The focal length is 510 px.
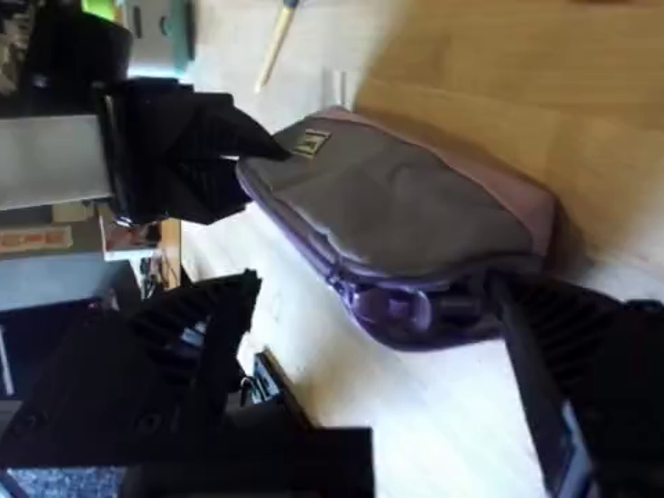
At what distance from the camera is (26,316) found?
1.95 metres

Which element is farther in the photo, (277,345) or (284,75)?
(277,345)

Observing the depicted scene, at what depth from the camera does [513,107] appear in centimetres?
24.5

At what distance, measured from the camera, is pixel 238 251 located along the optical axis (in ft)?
2.21

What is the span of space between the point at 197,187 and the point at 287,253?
0.614 ft

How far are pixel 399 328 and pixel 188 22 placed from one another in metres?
0.72

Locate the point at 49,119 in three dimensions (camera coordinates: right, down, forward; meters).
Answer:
(-0.187, -0.086, 0.349)

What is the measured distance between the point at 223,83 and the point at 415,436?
1.673 feet

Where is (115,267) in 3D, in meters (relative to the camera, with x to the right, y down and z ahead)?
(-1.318, 0.113, 3.198)

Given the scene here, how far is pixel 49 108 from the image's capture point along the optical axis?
39.0 centimetres

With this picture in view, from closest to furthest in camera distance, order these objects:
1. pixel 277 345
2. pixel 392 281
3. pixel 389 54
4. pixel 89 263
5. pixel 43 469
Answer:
1. pixel 43 469
2. pixel 392 281
3. pixel 389 54
4. pixel 277 345
5. pixel 89 263

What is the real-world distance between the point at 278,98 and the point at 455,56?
0.26 metres

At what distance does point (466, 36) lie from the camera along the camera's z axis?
268 millimetres

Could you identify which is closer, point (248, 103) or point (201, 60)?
point (248, 103)

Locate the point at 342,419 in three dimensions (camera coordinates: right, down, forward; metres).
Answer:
(0.010, 0.151, 0.451)

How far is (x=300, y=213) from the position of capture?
259 millimetres

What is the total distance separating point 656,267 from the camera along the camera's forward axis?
0.19m

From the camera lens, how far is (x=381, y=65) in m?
0.34

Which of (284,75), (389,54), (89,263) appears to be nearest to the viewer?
(389,54)

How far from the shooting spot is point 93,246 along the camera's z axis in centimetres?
323.3

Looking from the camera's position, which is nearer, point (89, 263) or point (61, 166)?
point (61, 166)

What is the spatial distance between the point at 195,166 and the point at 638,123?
0.881ft

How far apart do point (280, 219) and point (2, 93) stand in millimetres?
248
